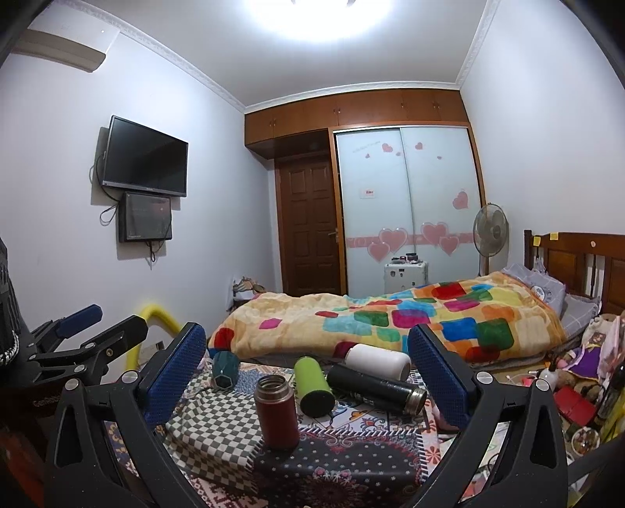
Camera distance of the spot at pixel (279, 276)? Round it.
11 ft, roughly.

Camera distance of the spot at pixel (350, 302)? Round it.
4 ft, roughly.

Camera distance of the spot at pixel (375, 207)? Round it.
7 ft, roughly.

Depth check: is the white cup at (377, 361) in front of the black flask at (375, 385) from the camera's point of view? (Y/N)
N

Which one is deeper in the image, the teal faceted cup at (226, 369) or the green cup at (312, 387)?
The teal faceted cup lies farther out.

How far is the spot at pixel (199, 300) from the green cup at (312, 387)? Round it.
Just about 5 ft.

depth of the spot at pixel (199, 300)
Round it.
Looks like 6 ft.

How far from the teal faceted cup at (226, 369) is the black flask at (375, 385)? Round it.
Close to 1 ft.

